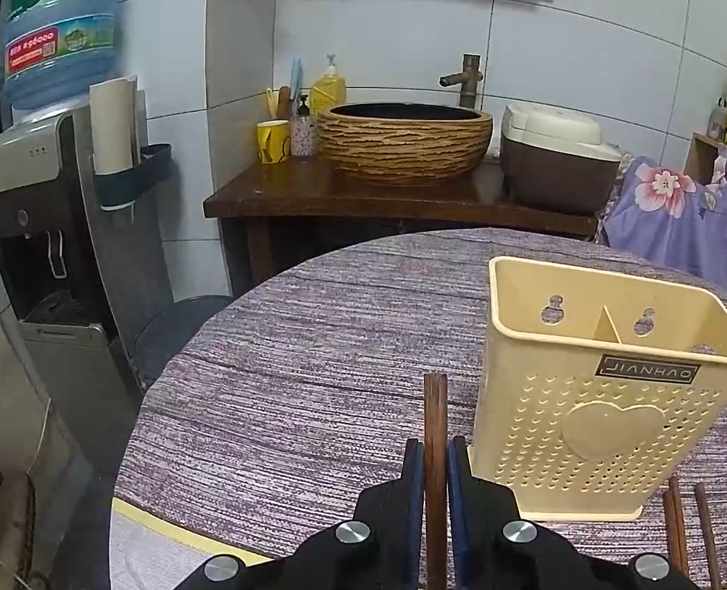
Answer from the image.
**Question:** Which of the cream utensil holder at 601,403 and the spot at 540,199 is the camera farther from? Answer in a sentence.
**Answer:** Of the cream utensil holder at 601,403 and the spot at 540,199, the one farther from the camera is the spot at 540,199.

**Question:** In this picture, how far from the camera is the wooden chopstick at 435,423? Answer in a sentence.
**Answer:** In camera coordinates, the wooden chopstick at 435,423 has a depth of 11.2cm.

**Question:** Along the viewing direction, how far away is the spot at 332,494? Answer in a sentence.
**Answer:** Relative to the camera, the spot at 332,494 sits at a depth of 26.5cm.

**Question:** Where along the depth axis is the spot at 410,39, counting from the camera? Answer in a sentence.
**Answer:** Looking through the camera, the spot at 410,39 is about 100.8cm away.

